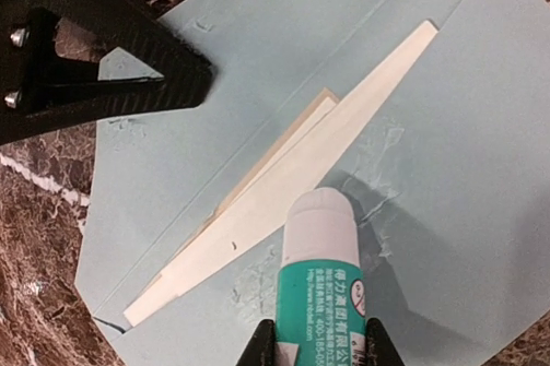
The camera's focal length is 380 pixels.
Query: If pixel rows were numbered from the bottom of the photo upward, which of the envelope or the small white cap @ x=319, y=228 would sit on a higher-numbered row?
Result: the envelope
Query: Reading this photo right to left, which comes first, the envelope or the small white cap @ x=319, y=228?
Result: the envelope
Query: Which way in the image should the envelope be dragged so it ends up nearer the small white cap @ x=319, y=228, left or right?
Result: left
